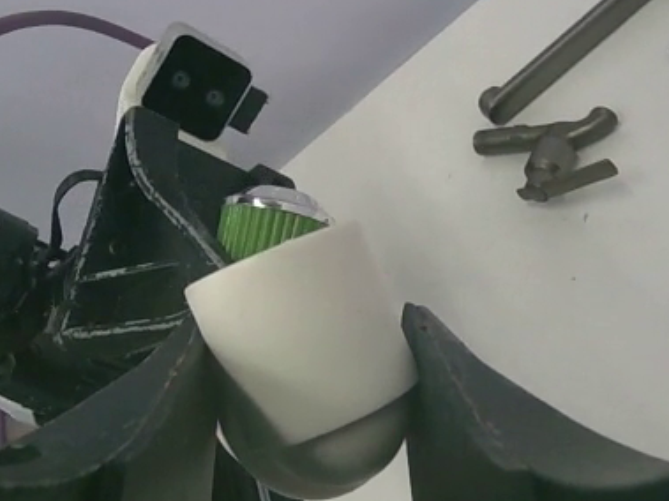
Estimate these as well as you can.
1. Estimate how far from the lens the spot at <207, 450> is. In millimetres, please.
119 millimetres.
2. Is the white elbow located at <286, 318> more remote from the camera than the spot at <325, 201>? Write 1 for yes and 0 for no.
0
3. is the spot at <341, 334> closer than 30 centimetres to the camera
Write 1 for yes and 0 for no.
1
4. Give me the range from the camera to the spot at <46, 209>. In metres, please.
0.754 metres.
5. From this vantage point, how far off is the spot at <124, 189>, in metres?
0.256 metres.
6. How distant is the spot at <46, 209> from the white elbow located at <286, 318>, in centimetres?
71.0 centimetres.
